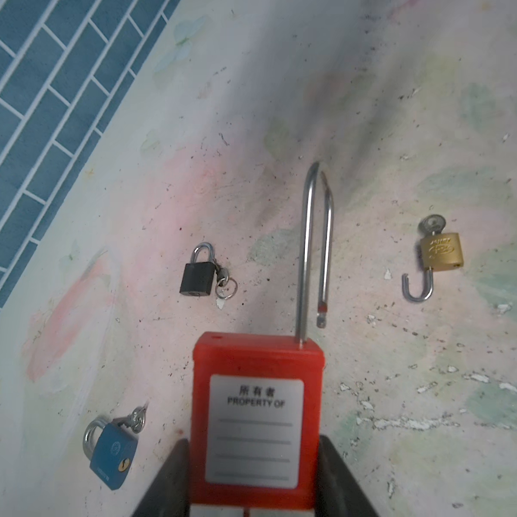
Compared with the brass padlock at (440, 248), is the white label at (254, 428) on the right or the left in the picture?
1: left
2: right
Answer: 1
From the camera's view, to reach the brass padlock at (440, 248), which way must the red padlock at (257, 375) travel horizontally?
1: right
2: left
Answer: 1
Does the white label at (254, 428) have a width above 10 millimetres?
1: Yes
2: No
Answer: 1
in the photo, does the blue padlock at (110, 455) have to go down or up to get to the black padlock at (199, 272)?
1: down
2: up
Answer: 2
From the camera's viewpoint, does the white label at (254, 428) sit closer or farther than the black padlock at (199, 272)?
1: farther
2: closer
Answer: 2
Measured from the camera's view, what's the offset of the white label at (254, 428) from the blue padlock at (110, 455) in left/right, up/down and forward/back?
1: left 119 millimetres, up 98 millimetres and back 164 millimetres
2: right 119 millimetres, up 98 millimetres and back 164 millimetres
3: right 119 millimetres, down 98 millimetres and back 164 millimetres
4: left 119 millimetres, down 98 millimetres and back 164 millimetres
Answer: 2
For a robot that picked up the blue padlock at (110, 455), which way would it carry it to reach the black padlock at (199, 272), left or right in the frame?
1: right
2: left
Answer: 1
Which vertical direction in the frame gets the black padlock at (199, 272) over to the red padlock at (257, 375)?
1: down
2: up
Answer: 1
